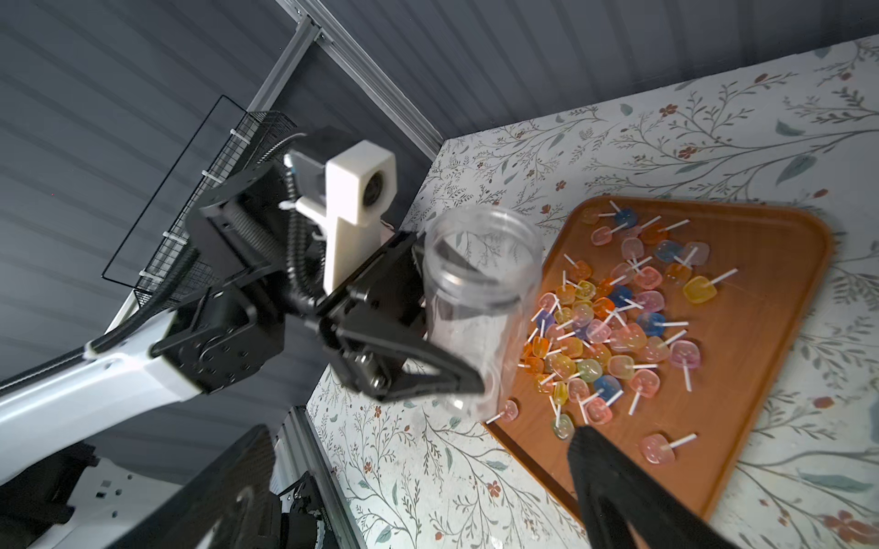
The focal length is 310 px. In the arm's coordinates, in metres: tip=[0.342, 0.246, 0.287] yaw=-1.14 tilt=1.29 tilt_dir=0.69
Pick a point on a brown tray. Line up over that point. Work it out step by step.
Brown tray: at (776, 243)
Where the gripper would land: (654, 519)
Error right in the picture ≈ 0.166 m
Error up in the picture ≈ 0.163 m
Picture right, in the arm's axes = (cos(yaw), sin(yaw)) = (cos(-1.14), sin(-1.14)) = (0.418, -0.909)
Picture up, in the arm's axes = (-sin(yaw), cos(yaw)) = (0.909, 0.418)
Move = error right × picture right + error up × picture up = 0.166 × (0.418, -0.909) + 0.163 × (0.909, 0.418) = (0.218, -0.083) m
Target = tip + move = (0.342, 0.246) + (0.218, -0.083) = (0.560, 0.163) m
Distance to move = √(0.218² + (-0.083)²) = 0.233 m
Lined up before the move (within 0.02 m)? 0.233 ≥ 0.02, so no
